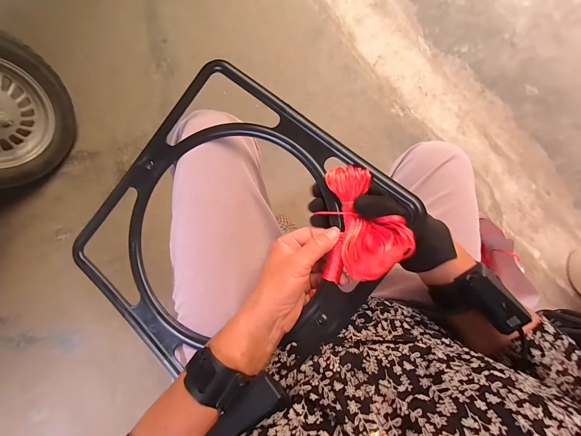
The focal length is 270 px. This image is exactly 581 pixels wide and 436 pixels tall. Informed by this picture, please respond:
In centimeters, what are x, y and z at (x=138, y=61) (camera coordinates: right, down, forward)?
(-54.3, -55.9, 96.8)

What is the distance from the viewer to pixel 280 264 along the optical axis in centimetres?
27.1

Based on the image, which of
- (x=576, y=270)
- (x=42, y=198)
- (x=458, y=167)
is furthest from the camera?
(x=42, y=198)

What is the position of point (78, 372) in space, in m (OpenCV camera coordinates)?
(-0.567, 0.412, 0.724)

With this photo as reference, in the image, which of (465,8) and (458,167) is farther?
(465,8)

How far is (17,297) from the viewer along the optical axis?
834 mm

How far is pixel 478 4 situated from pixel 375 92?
24.04 inches

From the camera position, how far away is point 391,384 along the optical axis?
0.697ft

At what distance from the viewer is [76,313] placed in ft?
2.586

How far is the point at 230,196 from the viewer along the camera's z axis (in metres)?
0.332

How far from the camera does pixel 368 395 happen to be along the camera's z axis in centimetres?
20.2

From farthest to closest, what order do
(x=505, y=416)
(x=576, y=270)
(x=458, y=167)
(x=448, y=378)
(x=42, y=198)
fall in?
1. (x=42, y=198)
2. (x=576, y=270)
3. (x=458, y=167)
4. (x=448, y=378)
5. (x=505, y=416)

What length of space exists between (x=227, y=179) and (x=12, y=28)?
1.335 m

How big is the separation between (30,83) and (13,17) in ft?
1.844

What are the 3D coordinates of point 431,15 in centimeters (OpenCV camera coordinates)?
(55.1, -79.2, 105.9)

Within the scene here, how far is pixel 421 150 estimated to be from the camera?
19.32 inches

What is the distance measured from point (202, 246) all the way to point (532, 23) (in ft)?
4.912

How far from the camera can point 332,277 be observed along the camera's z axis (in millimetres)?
290

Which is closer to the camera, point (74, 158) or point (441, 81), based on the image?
point (74, 158)

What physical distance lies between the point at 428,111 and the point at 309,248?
0.918 m

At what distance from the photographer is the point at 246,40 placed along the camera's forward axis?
0.939 m

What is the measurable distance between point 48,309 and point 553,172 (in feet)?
5.371

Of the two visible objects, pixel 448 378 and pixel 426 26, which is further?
pixel 426 26
